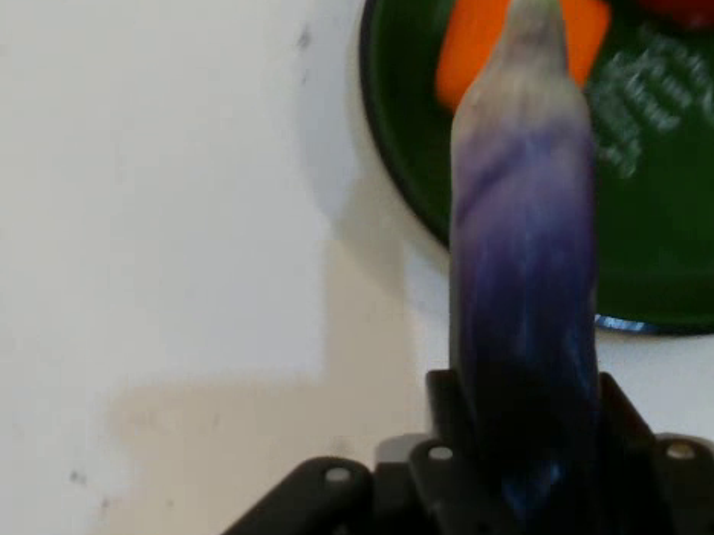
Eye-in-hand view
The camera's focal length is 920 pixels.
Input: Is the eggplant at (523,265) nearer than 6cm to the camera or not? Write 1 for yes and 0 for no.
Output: 0
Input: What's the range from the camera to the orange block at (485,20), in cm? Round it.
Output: 34cm
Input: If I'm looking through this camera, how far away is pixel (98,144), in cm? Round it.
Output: 39cm
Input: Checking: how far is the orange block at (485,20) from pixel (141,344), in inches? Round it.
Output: 7in
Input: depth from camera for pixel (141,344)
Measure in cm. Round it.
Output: 37cm
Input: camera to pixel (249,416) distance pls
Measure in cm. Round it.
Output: 36cm
